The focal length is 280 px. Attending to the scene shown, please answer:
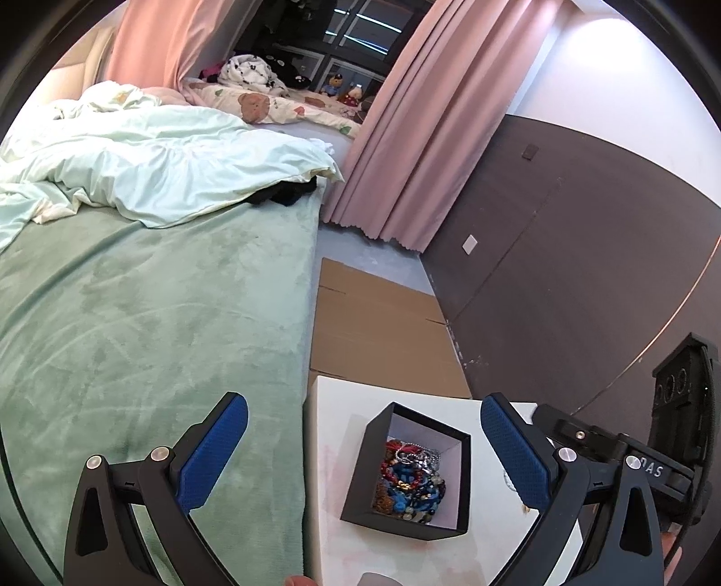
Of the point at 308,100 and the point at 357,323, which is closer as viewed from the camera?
the point at 357,323

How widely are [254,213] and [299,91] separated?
1966mm

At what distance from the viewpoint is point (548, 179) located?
0.90 meters

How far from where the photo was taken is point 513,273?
1039 millimetres

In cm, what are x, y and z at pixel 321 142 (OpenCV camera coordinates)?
(-17.8, -75.3, 104.5)

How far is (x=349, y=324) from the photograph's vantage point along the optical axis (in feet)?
3.58

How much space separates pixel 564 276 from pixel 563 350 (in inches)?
10.32

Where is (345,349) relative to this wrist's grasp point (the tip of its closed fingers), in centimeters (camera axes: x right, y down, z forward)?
(-6.0, 9.3, 86.0)

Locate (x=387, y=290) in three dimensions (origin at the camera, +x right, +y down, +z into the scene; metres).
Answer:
(0.127, -0.115, 1.392)

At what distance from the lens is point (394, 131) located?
48.10 inches

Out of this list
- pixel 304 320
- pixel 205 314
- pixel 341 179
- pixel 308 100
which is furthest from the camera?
pixel 308 100

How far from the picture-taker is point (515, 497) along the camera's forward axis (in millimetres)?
284

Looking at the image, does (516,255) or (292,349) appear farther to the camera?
(516,255)

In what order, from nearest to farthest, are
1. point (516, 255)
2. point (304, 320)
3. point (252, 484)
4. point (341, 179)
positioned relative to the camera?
point (252, 484), point (304, 320), point (341, 179), point (516, 255)

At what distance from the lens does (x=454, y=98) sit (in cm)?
110.8

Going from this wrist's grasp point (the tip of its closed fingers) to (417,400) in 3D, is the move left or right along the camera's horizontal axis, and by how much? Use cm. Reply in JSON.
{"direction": "right", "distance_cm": 7.4}

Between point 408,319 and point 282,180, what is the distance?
88.9cm

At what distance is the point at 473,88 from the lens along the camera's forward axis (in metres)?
1.02

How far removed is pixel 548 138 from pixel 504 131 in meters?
0.40

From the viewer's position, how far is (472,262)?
4.330ft

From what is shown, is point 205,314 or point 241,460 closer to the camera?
point 241,460

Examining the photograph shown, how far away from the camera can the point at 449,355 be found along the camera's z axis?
47.73 inches

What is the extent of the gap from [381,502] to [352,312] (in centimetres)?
96.5

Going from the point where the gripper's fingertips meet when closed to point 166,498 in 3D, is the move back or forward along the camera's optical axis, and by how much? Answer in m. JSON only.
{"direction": "back", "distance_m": 0.086}

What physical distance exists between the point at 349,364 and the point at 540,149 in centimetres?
131.0

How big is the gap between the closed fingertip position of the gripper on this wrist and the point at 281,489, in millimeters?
162

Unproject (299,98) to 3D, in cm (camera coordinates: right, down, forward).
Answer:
(-48.9, -168.3, 164.4)
